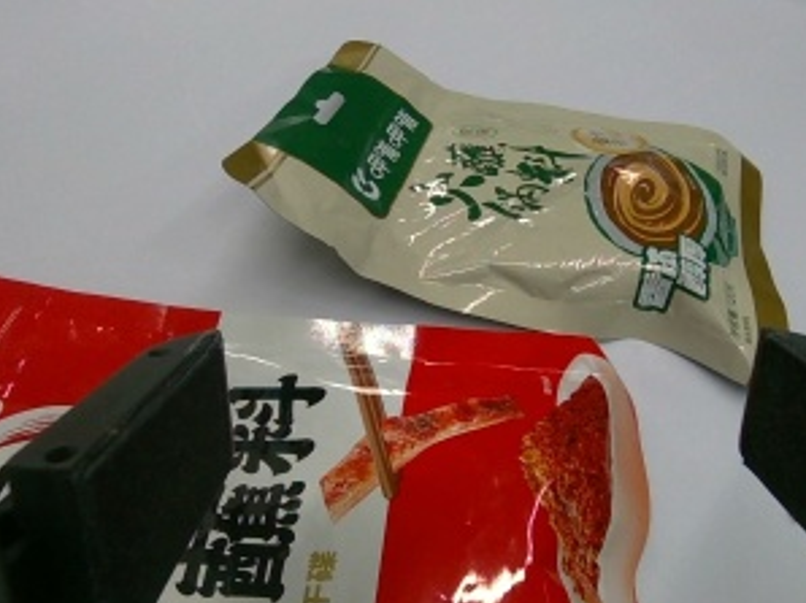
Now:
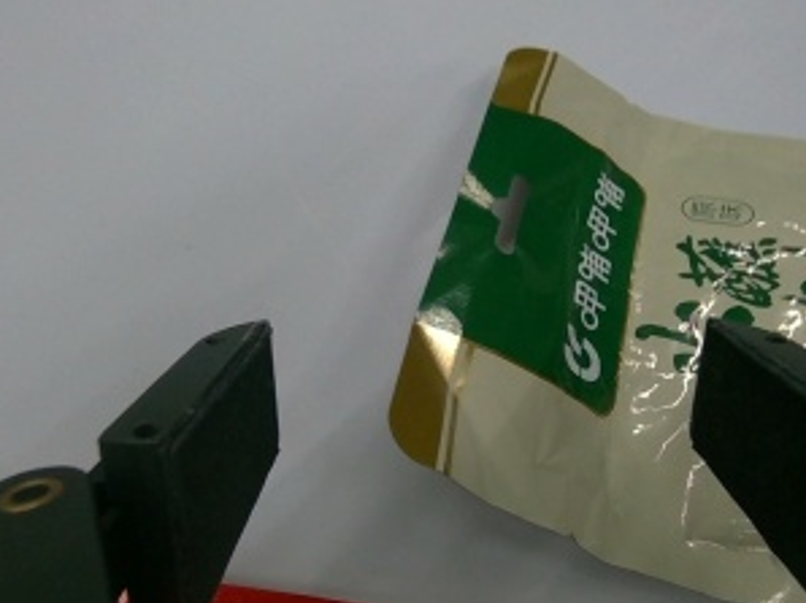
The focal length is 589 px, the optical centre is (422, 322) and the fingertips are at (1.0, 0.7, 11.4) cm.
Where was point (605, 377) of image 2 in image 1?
[382, 202]
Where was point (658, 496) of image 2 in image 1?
[406, 258]
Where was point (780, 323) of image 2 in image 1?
[501, 182]
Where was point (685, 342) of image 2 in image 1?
[437, 190]
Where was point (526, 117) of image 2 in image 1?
[352, 71]
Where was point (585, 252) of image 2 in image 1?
[381, 143]
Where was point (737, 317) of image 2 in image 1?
[474, 180]
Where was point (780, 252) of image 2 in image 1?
[507, 149]
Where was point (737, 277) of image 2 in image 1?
[479, 161]
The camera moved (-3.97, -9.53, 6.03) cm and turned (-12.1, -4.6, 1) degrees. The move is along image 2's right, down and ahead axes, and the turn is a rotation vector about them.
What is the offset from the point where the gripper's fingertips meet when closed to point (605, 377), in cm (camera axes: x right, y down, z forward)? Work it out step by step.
In image 1: (382, 202)
Lens distortion: small
Corrected for the turn = (382, 202) rotated by (12.1, 4.6, -1) degrees = (425, 65)
Parallax in y = 65 − 377 = -312 px
Pixels from centre = 65 − 322 = -257 px
Depth = (focal length × move down − pixels from centre × move ahead) / parallax = (589 × (-9.53) − (-257) × 6.03) / (-312) = (-5613.17 − (-1549.71)) / (-312) = -4063.46 / (-312) = 13.0 cm
Right of the camera = (x − centre x) × depth / focal length = (605 − 422) × 13.0 / 589 = 4.0 cm
Down from the camera = (y − centre y) × depth / focal length = (377 − 322) × 13.0 / 589 = 1.2 cm
From the fingertips = (right, down, depth) − fingertips = (4.0, 1.2, 13.0) − (1.0, 0.7, 11.4) = (3.0, 0.5, 1.6) cm
If I closed now, would that point be between the fingertips? maybe
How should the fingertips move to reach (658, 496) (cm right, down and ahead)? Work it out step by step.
In image 1: (406, 258)
Lens distortion: small
Corrected for the turn = (406, 258) rotated by (12.1, 4.6, -1) degrees = (452, 127)
Parallax in y = 127 − 496 = -369 px
Pixels from centre = 127 − 322 = -195 px
Depth = (focal length × move down − pixels from centre × move ahead) / parallax = (589 × (-9.53) − (-195) × 6.03) / (-369) = (-5613.17 − (-1175.85)) / (-369) = -4437.32 / (-369) = 12.0 cm
Right of the camera = (x − centre x) × depth / focal length = (658 − 422) × 12.0 / 589 = 4.8 cm
Down from the camera = (y − centre y) × depth / focal length = (496 − 322) × 12.0 / 589 = 3.5 cm
From the fingertips = (right, down, depth) − fingertips = (4.8, 3.5, 12.0) − (1.0, 0.7, 11.4) = (3.8, 2.8, 0.6) cm
If I closed now, would that point be between the fingertips? no
